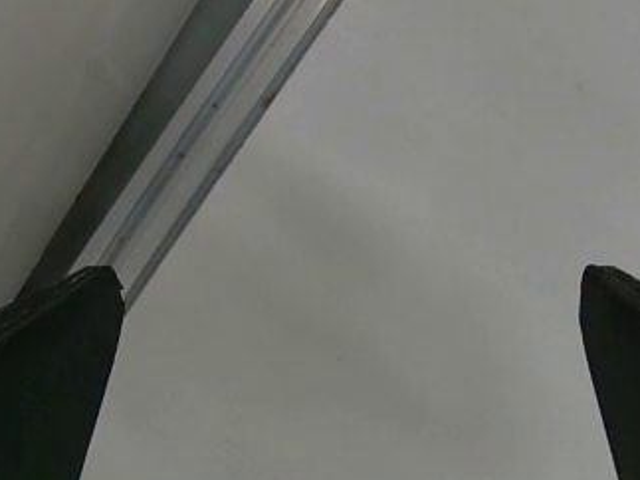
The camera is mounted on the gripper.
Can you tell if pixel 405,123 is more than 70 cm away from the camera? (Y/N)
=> N
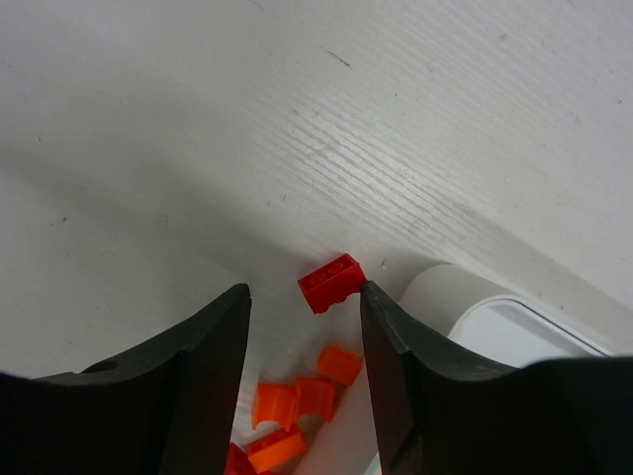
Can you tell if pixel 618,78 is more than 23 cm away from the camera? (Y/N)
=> N
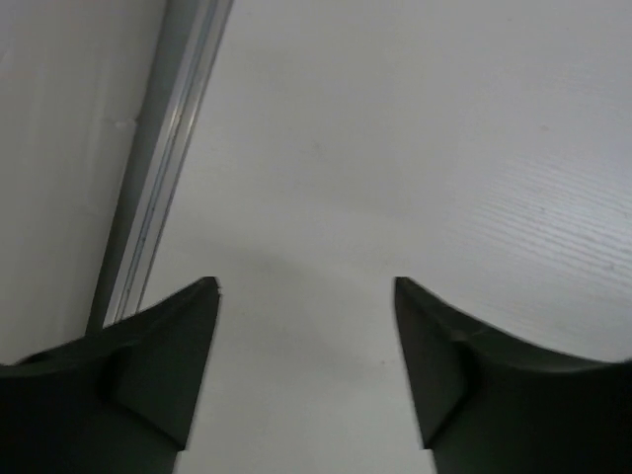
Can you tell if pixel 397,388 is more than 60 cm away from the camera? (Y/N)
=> N
